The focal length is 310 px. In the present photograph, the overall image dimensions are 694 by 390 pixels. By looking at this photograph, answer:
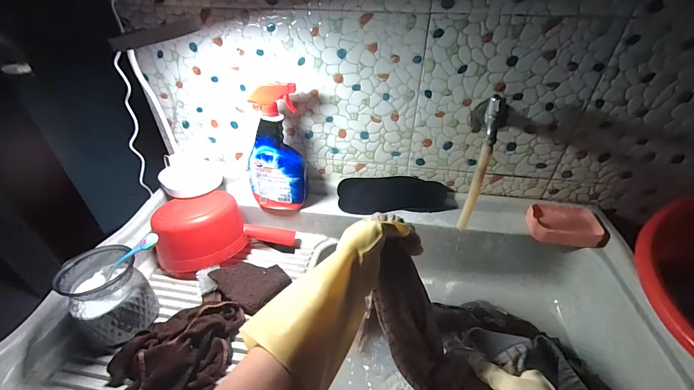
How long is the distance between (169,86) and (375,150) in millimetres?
467

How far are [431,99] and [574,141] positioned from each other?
0.947 feet

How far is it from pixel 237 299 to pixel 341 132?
38.7cm

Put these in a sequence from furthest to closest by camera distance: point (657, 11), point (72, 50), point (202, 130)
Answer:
point (72, 50)
point (202, 130)
point (657, 11)

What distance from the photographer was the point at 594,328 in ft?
1.879

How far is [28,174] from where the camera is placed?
1163 mm

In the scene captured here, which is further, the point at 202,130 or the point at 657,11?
the point at 202,130

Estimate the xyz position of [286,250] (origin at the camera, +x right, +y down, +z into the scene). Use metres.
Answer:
(-0.136, 0.124, 0.686)

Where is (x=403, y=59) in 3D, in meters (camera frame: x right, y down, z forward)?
(0.103, -0.246, 0.556)

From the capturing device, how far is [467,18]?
1.641 ft

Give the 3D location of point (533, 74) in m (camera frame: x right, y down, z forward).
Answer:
(0.325, -0.210, 0.533)

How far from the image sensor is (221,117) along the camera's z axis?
689 mm

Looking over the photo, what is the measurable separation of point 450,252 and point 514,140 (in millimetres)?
267

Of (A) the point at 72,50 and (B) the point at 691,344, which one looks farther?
(A) the point at 72,50

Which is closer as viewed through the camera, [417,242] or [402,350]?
[402,350]

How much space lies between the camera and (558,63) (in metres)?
0.516

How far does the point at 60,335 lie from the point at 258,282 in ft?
0.971

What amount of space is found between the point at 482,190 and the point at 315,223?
388 millimetres

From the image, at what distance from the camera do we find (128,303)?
0.468 meters

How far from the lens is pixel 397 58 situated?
0.557 metres

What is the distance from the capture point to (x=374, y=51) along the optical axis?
1.821ft

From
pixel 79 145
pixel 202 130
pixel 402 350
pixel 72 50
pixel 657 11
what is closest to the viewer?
pixel 402 350
